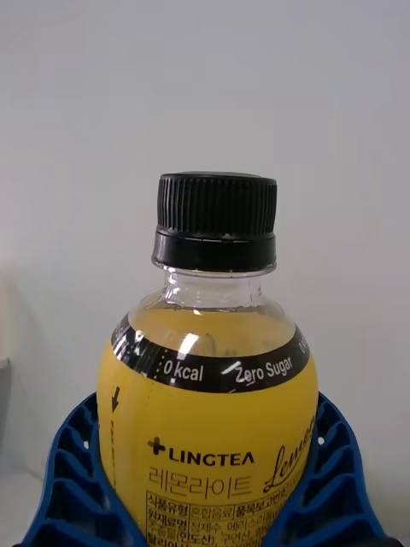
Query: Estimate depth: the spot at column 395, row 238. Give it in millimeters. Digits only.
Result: 285
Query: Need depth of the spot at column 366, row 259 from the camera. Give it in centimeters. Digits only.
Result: 29.9
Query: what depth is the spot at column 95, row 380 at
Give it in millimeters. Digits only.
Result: 563
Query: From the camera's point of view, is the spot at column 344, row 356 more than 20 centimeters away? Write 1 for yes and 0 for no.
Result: 1
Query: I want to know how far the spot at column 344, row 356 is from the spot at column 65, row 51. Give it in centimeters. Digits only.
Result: 56.4
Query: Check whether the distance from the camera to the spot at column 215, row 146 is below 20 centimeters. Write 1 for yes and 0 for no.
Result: 0
